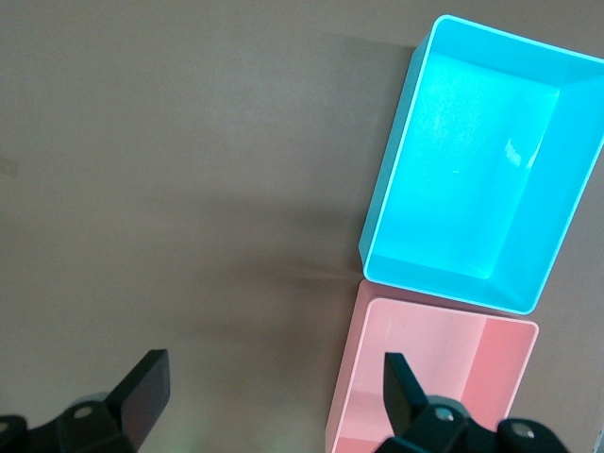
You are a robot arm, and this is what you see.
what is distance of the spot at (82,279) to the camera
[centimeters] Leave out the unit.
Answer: 56.0
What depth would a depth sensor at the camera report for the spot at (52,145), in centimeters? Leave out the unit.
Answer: 51.4
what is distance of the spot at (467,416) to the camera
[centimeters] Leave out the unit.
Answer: 10.9
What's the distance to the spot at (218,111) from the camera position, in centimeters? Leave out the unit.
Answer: 51.1
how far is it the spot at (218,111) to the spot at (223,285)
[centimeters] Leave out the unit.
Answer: 26.0
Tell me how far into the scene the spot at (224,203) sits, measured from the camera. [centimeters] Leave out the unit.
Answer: 54.1
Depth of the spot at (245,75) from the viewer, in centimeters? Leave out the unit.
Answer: 50.1
